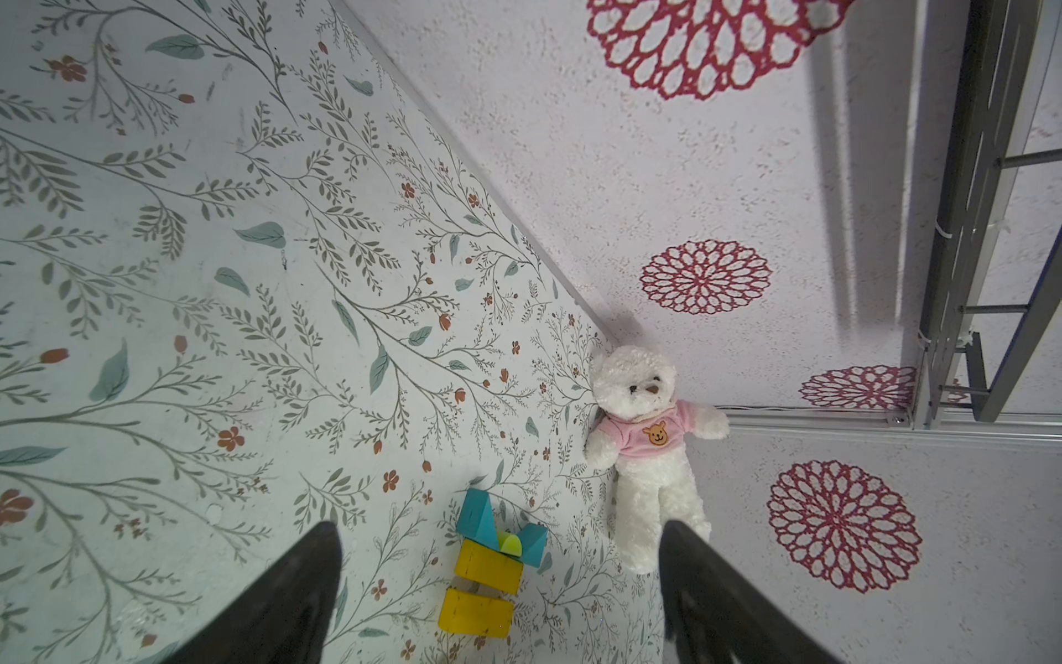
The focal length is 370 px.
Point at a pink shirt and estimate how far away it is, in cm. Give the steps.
Pixel: (643, 439)
Opposite edges: (613, 439), (693, 423)
Size in pixels = sqrt((693 - 613)**2 + (439 - 423)**2) = 82 px
Actual size ~ 13.2 cm
Depth = focal length * actual size / size in pixels = 370 * 13.2 / 82 = 59.6 cm
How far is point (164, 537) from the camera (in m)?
0.22
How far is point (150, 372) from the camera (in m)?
0.22
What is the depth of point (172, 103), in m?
0.24
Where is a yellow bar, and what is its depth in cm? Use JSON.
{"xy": [481, 616], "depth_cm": 36.8}
